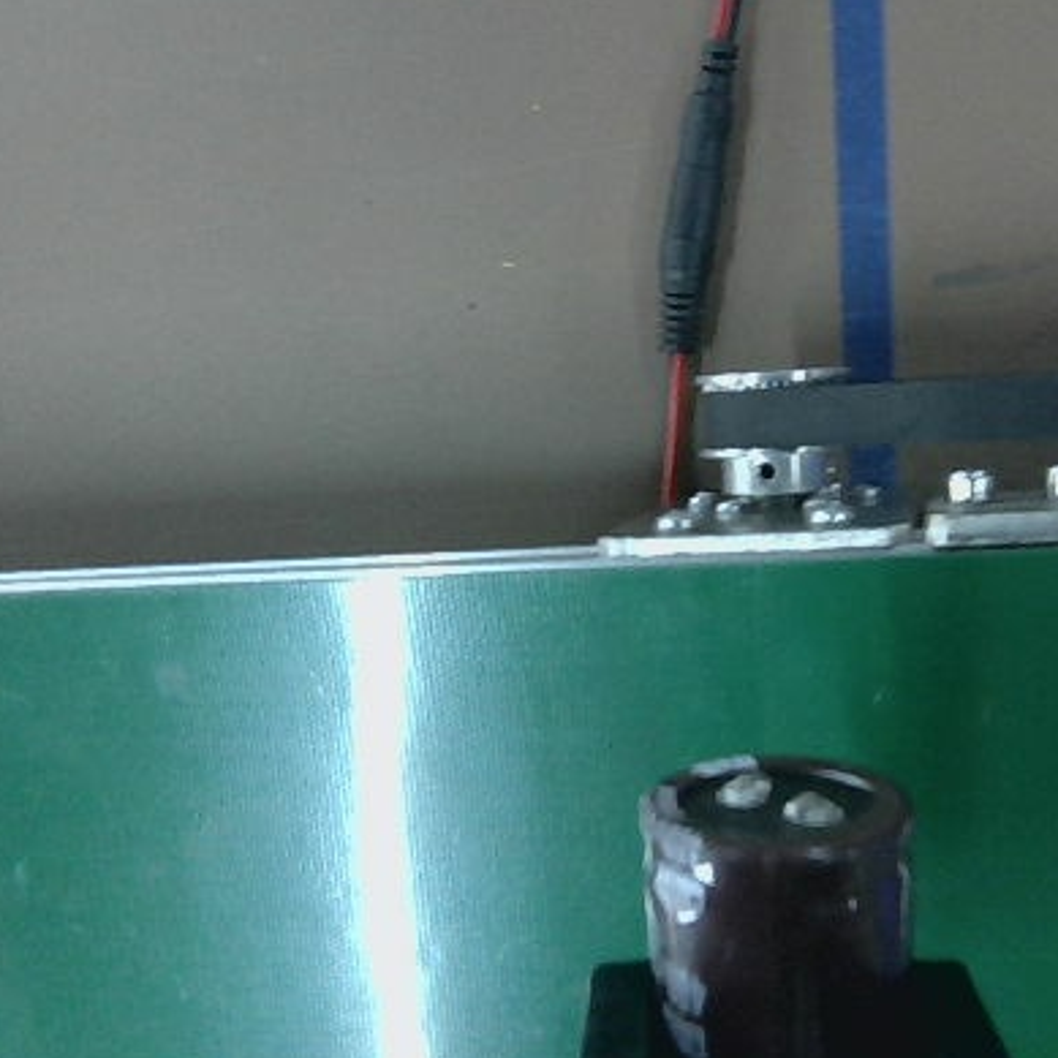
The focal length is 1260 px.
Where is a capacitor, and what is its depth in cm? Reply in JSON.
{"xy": [776, 858], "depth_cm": 13.2}
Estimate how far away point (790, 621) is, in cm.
19.4
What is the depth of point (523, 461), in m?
0.266
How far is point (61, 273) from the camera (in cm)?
27.9
